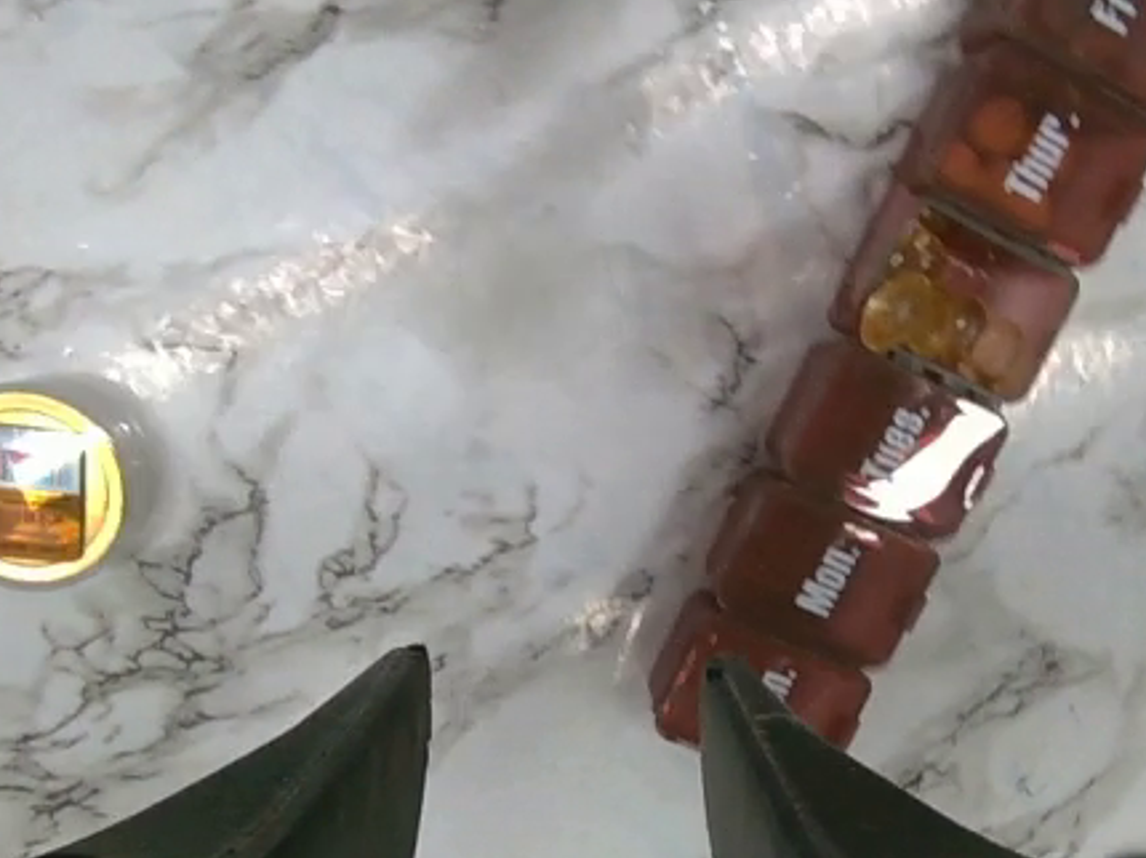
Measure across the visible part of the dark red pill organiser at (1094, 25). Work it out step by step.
Real size ≈ 4.1 cm
Opposite edges: (859, 250), (1052, 353)
Size in pixels = √((1052 − 859)² + (353 − 250)²) = 219 px
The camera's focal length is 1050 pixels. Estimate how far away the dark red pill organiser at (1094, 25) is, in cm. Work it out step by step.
Depth = focal length × real size ÷ size in pixels = 1050 × 4.1 ÷ 219 = 19.7 cm
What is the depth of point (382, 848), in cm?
11.9
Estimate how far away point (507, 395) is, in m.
0.211
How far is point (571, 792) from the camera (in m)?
0.233
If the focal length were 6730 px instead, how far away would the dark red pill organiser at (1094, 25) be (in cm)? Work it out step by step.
Depth = focal length × real size ÷ size in pixels = 6730 × 4.1 ÷ 219 = 126.0 cm
